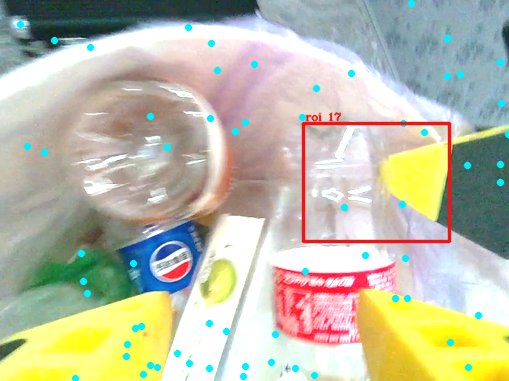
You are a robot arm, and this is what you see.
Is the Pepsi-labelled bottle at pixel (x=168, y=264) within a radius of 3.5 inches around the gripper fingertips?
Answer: no
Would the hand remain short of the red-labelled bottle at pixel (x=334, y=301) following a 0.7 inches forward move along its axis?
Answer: yes
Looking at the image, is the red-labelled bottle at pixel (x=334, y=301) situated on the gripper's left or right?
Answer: right
